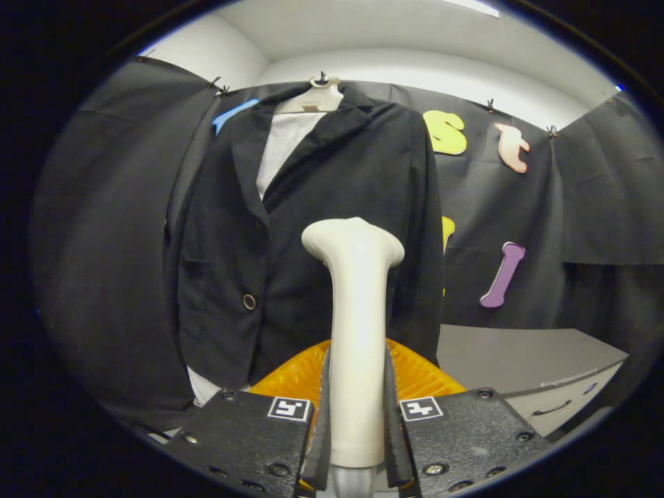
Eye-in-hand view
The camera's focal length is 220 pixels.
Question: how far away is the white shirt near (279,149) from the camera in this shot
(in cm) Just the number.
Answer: 31.7

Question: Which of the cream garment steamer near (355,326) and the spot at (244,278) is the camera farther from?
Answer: spot at (244,278)

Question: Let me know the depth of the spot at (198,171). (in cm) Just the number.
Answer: 35.3

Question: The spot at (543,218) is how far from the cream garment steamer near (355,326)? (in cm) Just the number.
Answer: 97.1

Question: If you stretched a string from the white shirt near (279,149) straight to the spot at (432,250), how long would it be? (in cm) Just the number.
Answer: 29.5

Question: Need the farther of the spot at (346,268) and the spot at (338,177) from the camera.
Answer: spot at (338,177)

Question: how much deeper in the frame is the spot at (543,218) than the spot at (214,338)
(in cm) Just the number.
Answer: 30.4

